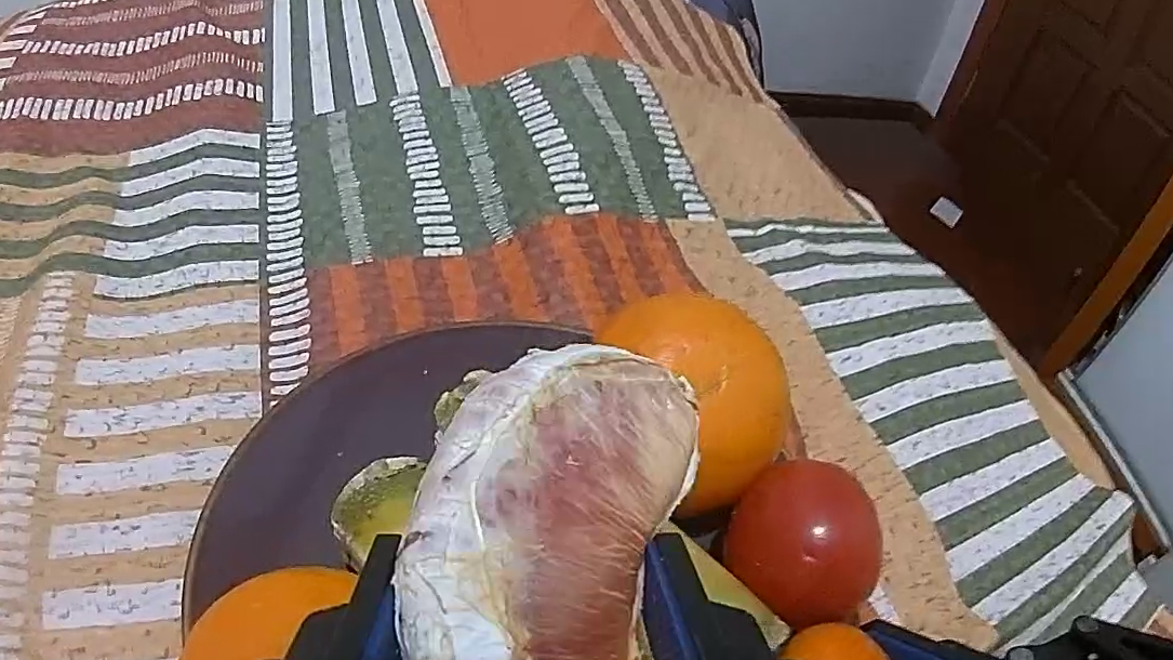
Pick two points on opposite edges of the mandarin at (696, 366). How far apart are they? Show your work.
Physical span ~ 5.9 cm
Opposite edges: (662, 294), (751, 481)
Apparent span = sqrt((751 - 662)**2 + (481 - 294)**2) = 207 px
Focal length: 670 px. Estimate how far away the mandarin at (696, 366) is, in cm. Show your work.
Distance from the camera = focal length * physical span / apparent span = 670 * 5.9 / 207 = 19.1 cm
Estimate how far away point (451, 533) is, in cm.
10.1
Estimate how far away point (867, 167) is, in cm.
154.8
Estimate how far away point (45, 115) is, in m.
0.28
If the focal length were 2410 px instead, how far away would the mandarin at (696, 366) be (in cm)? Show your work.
Distance from the camera = focal length * physical span / apparent span = 2410 * 5.9 / 207 = 68.7 cm
